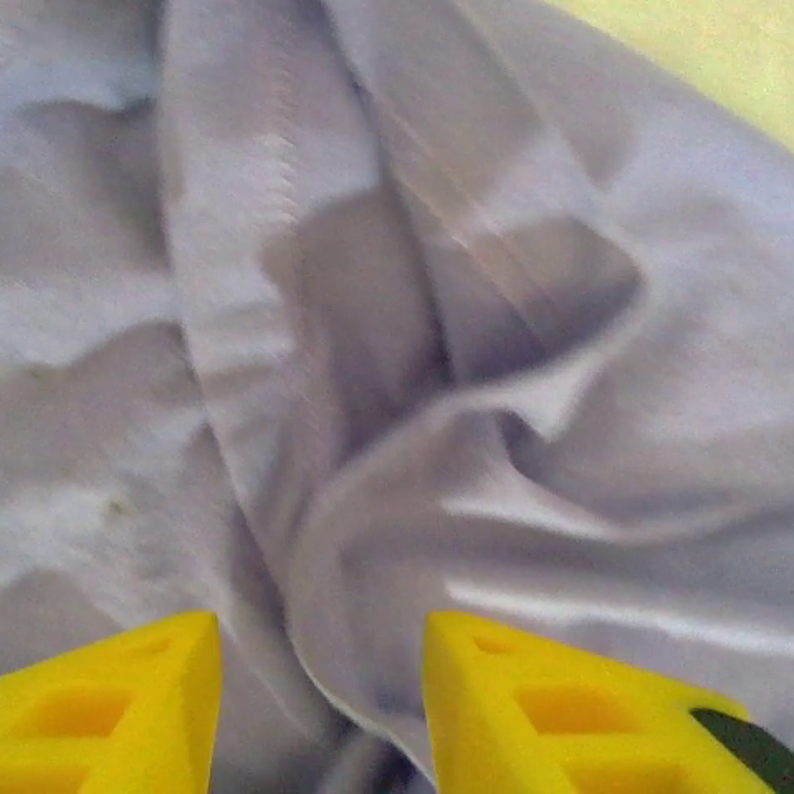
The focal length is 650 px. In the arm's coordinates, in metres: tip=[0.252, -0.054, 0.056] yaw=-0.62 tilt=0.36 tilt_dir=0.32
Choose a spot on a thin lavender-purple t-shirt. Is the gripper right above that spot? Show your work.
Thin lavender-purple t-shirt: at (12, 381)
Going straight down, the gripper lands at: (276, 540)
Gap right in the image ≈ -0.047 m
Gap up in the image ≈ 0.034 m
Image right, in the arm's axes = (cos(yaw), sin(yaw)) = (cos(-0.62), sin(-0.62)) = (0.814, -0.581)
Image up, in the arm's axes = (-sin(yaw), cos(yaw)) = (0.581, 0.814)
Move = gap right · image right + gap up · image up = -0.047 · (0.814, -0.581) + 0.034 · (0.581, 0.814) = (-0.019, 0.055) m
Goal = tip + move = (0.252, -0.054) + (-0.019, 0.055) = (0.233, 0.001) m
Length of the move = √((-0.019)² + 0.055²) = 0.058 m
Lined up (within 0.02 m)? 0.058 ≥ 0.02, so no
